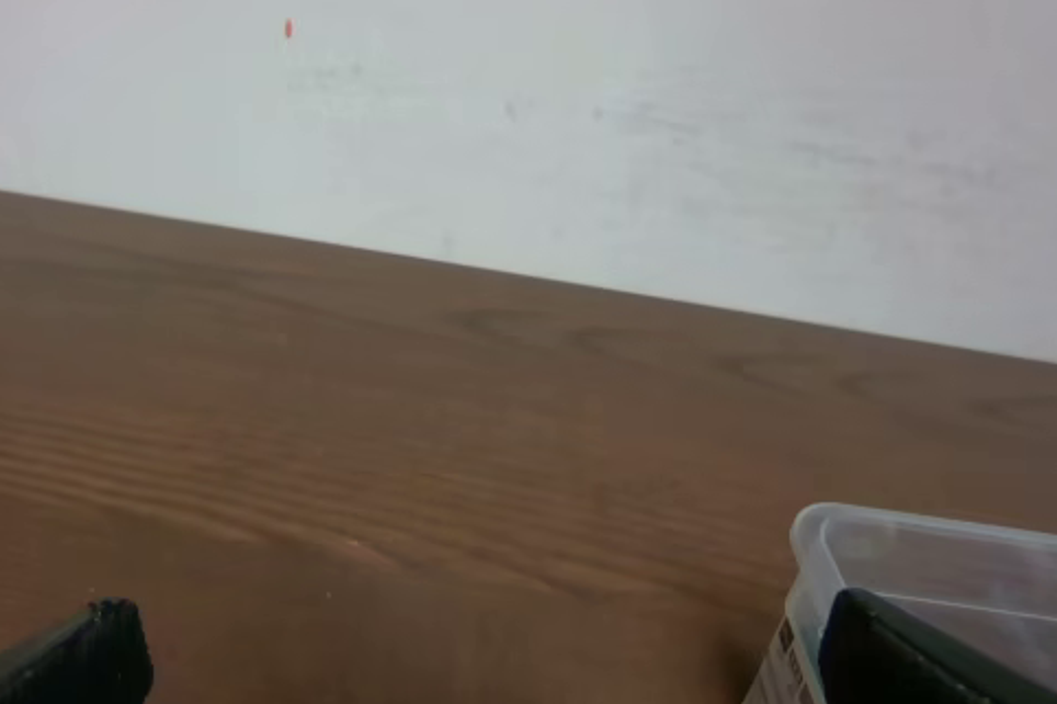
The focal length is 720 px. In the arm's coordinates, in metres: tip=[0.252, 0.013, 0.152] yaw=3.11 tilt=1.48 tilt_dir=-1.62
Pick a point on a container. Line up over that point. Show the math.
Container: pixel (1049, 599)
Spot straight below the gripper: below the picture
Gap right in the picture ≈ 0.220 m
Gap up in the picture ≈ 0.107 m
Picture right, in the arm's axes = (cos(yaw), sin(yaw)) = (cos(3.11), sin(3.11)) = (-1.000, 0.032)
Picture up, in the arm's axes = (-sin(yaw), cos(yaw)) = (-0.032, -1.000)
Move = gap right · picture right + gap up · picture up = 0.220 · (-1.000, 0.032) + 0.107 · (-0.032, -1.000) = (-0.223, -0.100) m
Target = tip + move = (0.252, 0.013) + (-0.223, -0.100) = (0.029, -0.087) m
Distance to move = √((-0.223)² + (-0.100)²) = 0.244 m
Lined up before moving (within 0.02 m)? 0.244 ≥ 0.02, so no
